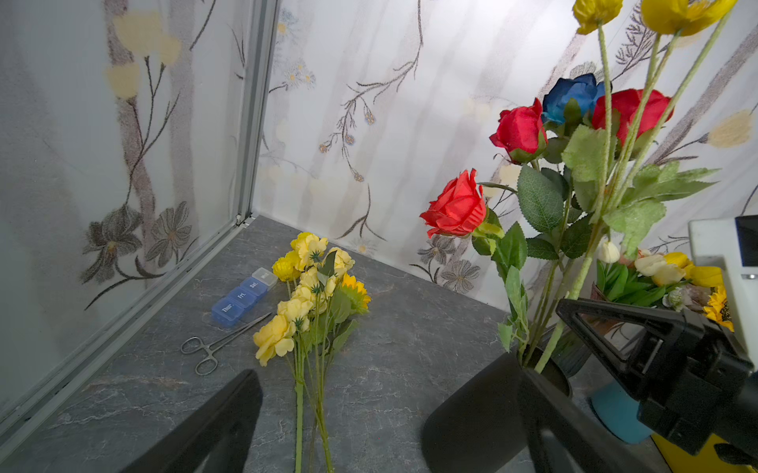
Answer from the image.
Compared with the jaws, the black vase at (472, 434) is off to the right.
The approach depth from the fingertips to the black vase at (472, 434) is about 11.7 centimeters.
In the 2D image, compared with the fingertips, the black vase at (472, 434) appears lower.
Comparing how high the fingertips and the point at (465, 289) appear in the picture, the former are lower.
